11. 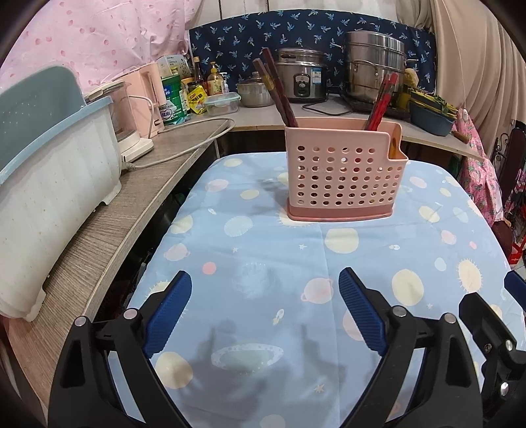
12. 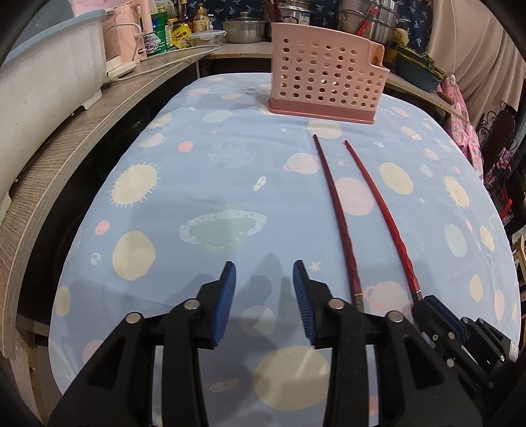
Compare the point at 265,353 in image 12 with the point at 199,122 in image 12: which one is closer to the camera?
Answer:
point at 265,353 in image 12
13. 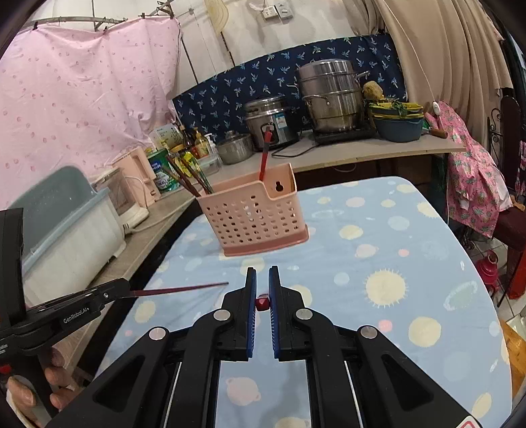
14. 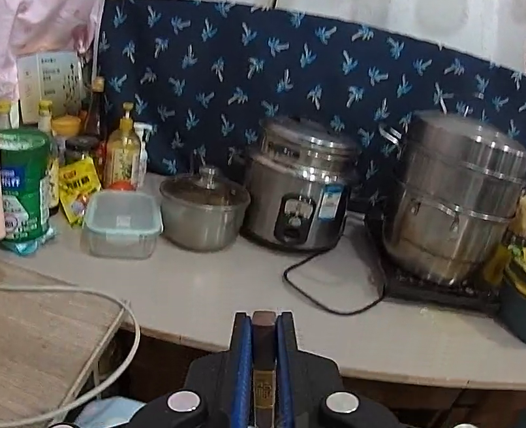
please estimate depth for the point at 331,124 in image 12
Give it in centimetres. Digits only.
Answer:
26.8
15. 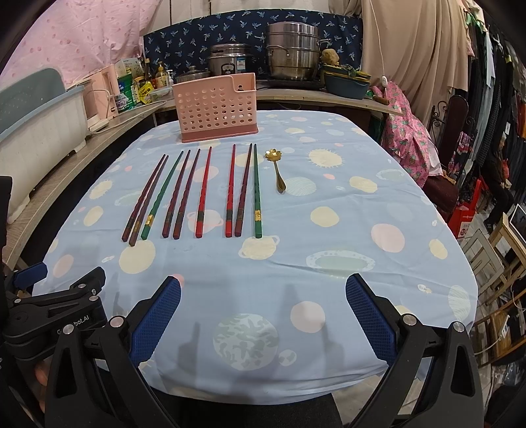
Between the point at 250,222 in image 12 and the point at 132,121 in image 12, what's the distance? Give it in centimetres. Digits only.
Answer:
46.0
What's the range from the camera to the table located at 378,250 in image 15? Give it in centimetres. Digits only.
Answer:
20.3
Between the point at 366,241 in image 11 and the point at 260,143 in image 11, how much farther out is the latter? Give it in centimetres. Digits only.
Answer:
41.7
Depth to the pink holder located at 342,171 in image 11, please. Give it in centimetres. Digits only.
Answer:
25.2
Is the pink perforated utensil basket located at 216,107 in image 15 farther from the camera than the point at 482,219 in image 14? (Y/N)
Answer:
N
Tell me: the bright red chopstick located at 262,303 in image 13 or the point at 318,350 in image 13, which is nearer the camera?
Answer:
point at 318,350 in image 13
